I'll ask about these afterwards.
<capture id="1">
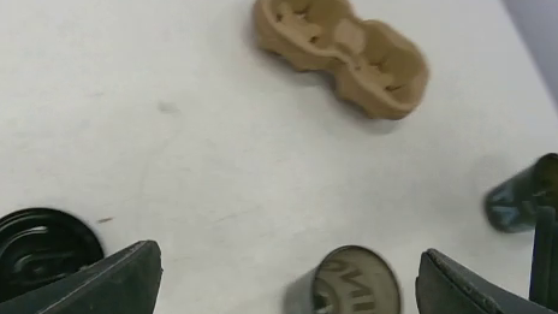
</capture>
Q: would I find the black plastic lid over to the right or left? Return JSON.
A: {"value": "left"}
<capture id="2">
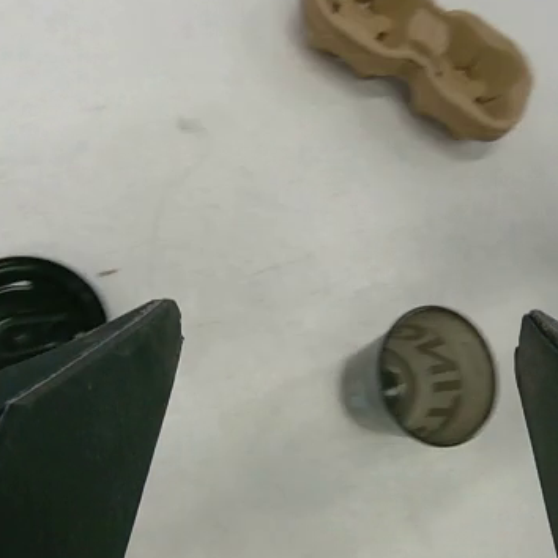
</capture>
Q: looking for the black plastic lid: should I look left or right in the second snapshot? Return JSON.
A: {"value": "left"}
